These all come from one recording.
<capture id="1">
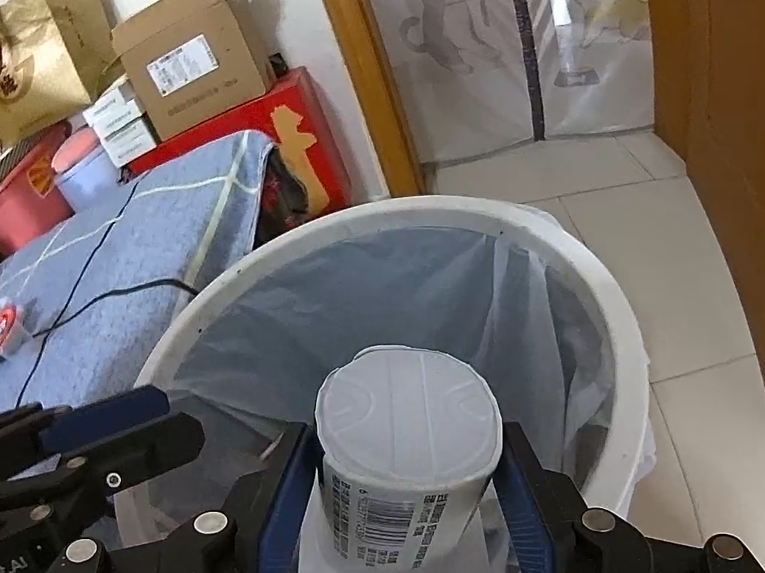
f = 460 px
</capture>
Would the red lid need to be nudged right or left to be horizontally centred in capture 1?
Right

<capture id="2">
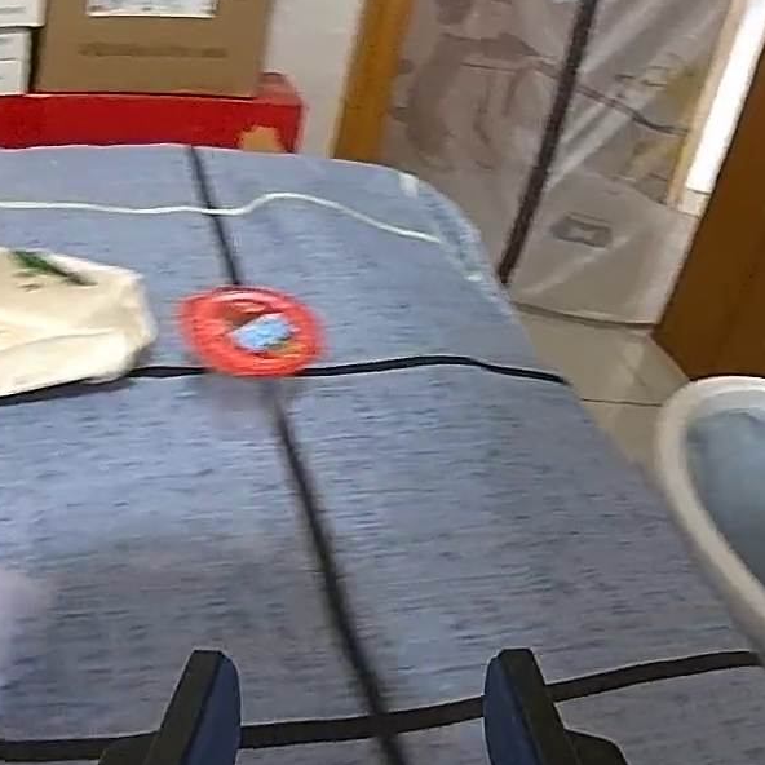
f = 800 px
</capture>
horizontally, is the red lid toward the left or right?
Left

